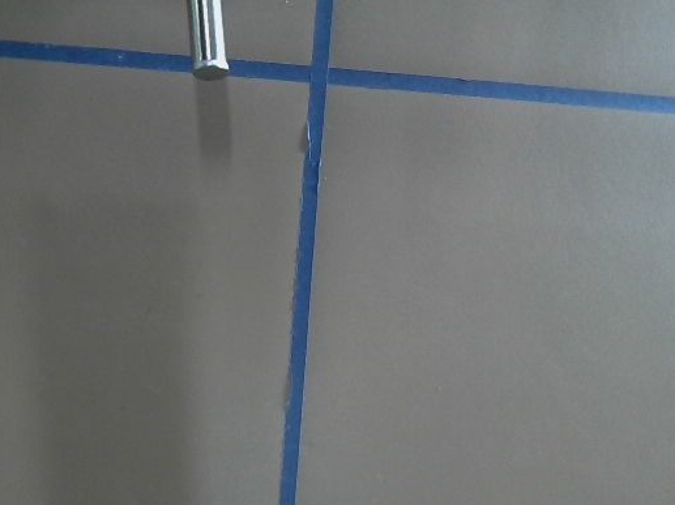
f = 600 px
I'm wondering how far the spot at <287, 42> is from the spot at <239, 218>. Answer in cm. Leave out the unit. 11.0
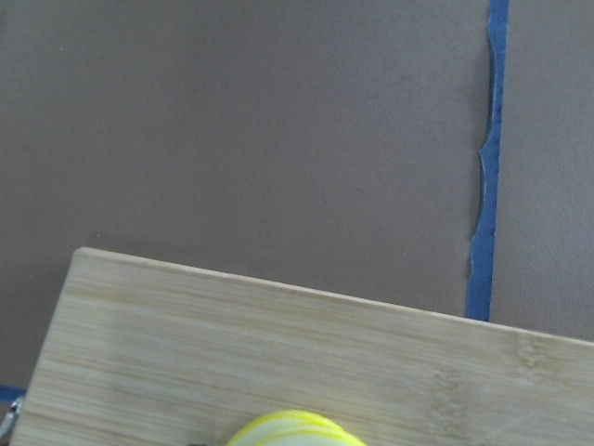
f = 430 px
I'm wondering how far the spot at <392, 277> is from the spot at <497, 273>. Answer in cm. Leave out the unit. 4.5
